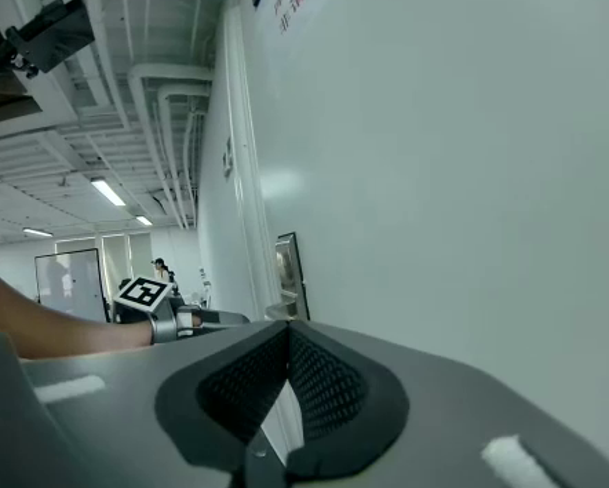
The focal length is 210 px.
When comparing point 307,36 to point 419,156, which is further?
point 307,36

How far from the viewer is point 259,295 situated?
0.483m

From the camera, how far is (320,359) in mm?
86

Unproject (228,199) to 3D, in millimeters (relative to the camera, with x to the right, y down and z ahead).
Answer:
(-293, -169, 750)

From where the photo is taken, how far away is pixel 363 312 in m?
0.222

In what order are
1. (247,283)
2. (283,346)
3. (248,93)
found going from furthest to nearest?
(247,283)
(248,93)
(283,346)

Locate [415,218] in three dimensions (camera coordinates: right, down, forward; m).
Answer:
(0.086, -0.018, 0.152)

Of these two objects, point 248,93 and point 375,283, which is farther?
point 248,93

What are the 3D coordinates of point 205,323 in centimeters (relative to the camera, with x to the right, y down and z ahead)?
(-13.7, 11.5, 27.0)

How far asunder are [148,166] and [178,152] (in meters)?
0.634

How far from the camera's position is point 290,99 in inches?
10.85

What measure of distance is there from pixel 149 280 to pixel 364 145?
1.133 ft

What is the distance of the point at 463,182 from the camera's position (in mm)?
113

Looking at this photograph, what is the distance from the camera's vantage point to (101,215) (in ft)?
8.881

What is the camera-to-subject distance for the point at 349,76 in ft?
0.563

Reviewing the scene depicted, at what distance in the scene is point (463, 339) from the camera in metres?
0.125

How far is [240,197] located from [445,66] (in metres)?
0.475

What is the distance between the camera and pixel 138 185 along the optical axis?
2194 millimetres

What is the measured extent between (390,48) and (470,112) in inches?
3.63

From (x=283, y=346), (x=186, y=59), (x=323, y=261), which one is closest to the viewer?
(x=283, y=346)

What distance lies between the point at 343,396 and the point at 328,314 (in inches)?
8.41

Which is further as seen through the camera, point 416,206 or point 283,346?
point 416,206

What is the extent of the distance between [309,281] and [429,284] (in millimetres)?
191
